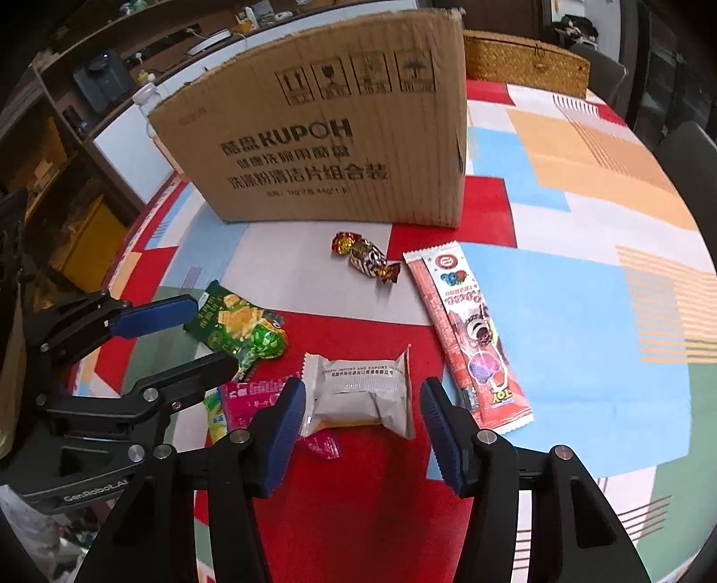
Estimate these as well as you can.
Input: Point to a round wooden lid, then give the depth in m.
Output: No round wooden lid in view, so I can't say.
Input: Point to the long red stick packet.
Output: <470, 341>
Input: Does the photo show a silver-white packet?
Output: Yep.
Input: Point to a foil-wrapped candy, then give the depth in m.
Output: <367, 260>, 0.176 m
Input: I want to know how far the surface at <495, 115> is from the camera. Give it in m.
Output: 0.267 m from the camera.
